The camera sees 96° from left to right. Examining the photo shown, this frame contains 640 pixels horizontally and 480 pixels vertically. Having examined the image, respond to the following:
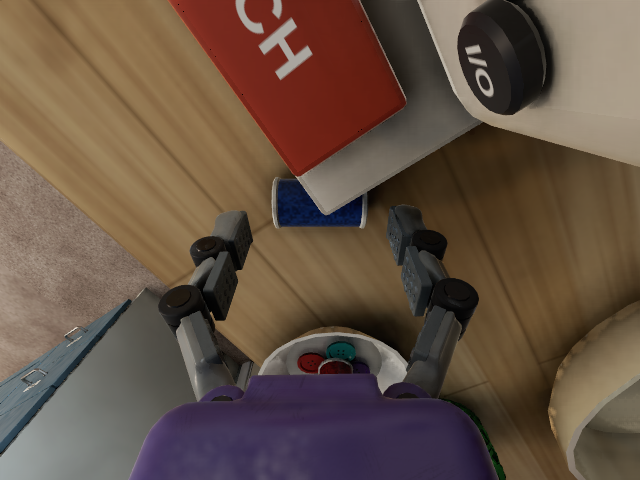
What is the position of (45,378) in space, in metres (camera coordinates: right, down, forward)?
(-0.835, 0.421, 0.882)

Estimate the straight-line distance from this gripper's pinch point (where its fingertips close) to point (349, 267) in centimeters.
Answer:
7.7

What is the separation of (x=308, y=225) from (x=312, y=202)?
1.5cm

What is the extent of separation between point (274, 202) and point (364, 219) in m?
0.048

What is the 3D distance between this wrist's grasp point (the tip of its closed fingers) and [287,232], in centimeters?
6.1

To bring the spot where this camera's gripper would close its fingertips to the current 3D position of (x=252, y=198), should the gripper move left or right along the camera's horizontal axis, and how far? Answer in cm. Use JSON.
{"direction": "left", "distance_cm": 4.0}

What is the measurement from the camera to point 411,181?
0.559ft

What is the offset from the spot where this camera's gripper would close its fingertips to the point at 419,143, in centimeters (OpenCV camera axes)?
(3.3, -2.8, -3.8)

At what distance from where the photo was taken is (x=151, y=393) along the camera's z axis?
0.979m

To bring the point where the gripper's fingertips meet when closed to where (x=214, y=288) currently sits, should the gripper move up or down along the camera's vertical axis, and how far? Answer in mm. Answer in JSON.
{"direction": "down", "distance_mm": 19}

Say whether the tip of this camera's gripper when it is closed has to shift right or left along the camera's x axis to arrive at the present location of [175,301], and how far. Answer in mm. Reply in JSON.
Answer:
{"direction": "left", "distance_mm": 44}

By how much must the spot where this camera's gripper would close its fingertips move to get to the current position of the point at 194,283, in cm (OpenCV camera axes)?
(-4.2, 1.8, -3.2)

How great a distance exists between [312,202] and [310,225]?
15 millimetres

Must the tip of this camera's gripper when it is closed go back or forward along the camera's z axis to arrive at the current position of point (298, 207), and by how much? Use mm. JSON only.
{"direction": "forward", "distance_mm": 21}

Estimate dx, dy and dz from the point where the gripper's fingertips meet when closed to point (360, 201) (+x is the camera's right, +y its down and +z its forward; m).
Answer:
(0.022, -0.017, 0.019)

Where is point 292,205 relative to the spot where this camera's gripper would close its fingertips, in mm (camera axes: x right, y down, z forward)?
(-14, -15, 20)

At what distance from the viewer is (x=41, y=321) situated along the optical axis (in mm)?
1263

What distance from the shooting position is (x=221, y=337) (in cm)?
129.6

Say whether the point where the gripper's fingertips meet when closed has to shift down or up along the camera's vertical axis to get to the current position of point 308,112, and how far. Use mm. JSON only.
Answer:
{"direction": "up", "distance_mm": 30}

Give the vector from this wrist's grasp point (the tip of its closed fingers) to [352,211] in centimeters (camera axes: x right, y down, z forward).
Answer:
(1.8, -1.2, 2.1)
